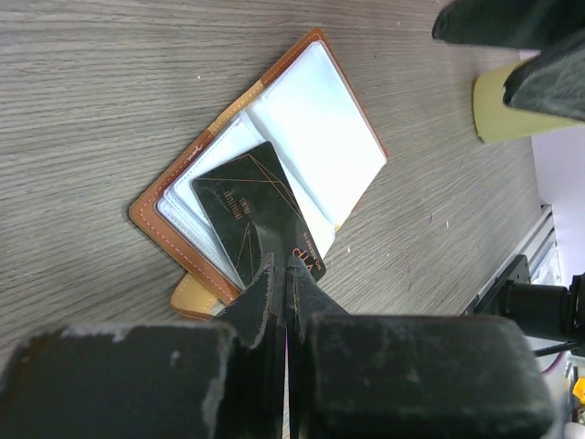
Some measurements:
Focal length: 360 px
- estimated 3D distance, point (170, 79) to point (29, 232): 9.0 centimetres
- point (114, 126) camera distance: 15.1 centimetres
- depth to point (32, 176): 13.1 centimetres
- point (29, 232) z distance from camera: 12.9 centimetres
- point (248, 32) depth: 20.1 centimetres
